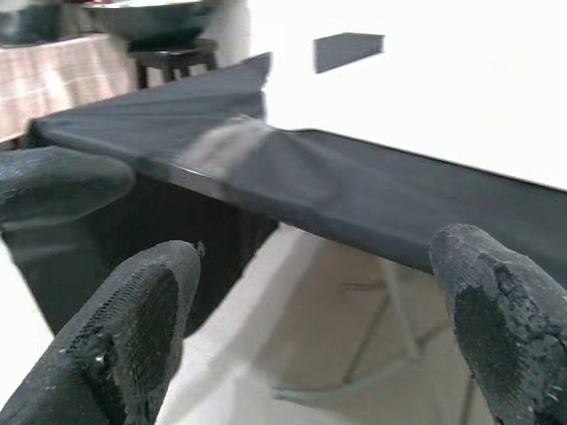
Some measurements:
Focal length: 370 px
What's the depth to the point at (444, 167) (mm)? I'd estimate 248 millimeters.
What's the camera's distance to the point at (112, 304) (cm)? Approximately 6.7 centimeters.
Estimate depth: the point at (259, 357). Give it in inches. Looks like 36.5 inches.
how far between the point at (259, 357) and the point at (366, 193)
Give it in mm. Estimated: 809 millimeters.
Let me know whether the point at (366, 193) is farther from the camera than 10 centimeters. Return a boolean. True
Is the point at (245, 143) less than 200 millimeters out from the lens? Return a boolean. False
